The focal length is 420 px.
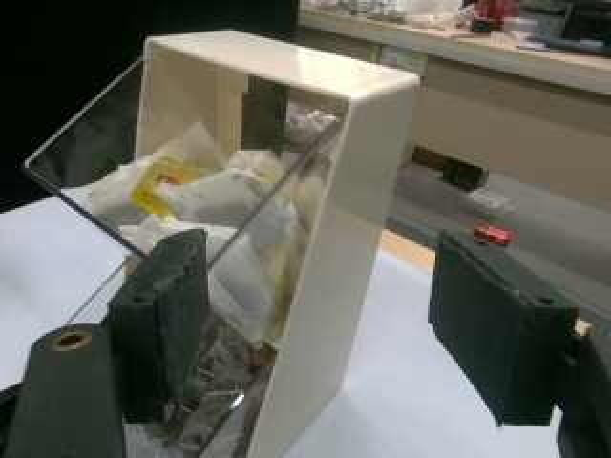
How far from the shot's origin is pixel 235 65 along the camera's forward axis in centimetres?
19.5

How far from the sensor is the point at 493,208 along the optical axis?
1.878 m

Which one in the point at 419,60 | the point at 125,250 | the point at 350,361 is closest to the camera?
the point at 350,361

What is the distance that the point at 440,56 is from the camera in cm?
147.0

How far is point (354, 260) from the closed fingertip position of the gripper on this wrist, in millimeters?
130

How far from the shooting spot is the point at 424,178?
7.079 feet

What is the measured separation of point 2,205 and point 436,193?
1.763 metres

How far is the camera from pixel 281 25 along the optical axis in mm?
1216

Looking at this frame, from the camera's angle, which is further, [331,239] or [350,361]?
[350,361]

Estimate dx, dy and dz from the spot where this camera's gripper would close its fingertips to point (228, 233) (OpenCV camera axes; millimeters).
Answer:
(-34, -5, 54)

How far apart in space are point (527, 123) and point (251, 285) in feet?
4.942

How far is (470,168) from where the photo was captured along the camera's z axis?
2041 mm

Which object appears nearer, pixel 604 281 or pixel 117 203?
pixel 117 203

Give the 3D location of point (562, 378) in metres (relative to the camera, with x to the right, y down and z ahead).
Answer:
(0.042, 0.024, 0.069)

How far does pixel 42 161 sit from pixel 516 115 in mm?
1528

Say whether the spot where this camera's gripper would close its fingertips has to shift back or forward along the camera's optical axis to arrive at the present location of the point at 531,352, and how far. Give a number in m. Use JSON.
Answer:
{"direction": "back", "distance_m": 0.043}

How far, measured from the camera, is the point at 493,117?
1.472m

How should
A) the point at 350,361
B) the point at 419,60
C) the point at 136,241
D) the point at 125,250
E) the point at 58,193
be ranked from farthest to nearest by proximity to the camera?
the point at 419,60, the point at 125,250, the point at 350,361, the point at 136,241, the point at 58,193

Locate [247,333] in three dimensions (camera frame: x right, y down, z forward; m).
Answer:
(-0.028, 0.049, 0.196)

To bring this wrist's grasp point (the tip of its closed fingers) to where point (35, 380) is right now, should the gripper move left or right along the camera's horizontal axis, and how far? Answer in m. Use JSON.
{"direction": "left", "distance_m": 0.039}

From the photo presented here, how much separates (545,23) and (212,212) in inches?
175.87

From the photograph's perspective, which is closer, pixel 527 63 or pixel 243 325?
pixel 243 325

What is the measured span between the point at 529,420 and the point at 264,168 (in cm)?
21.1

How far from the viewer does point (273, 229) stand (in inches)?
6.59

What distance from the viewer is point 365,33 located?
5.208 ft

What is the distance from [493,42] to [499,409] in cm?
162.2

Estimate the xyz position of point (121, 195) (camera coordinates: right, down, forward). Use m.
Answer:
(-0.098, -0.018, 0.215)
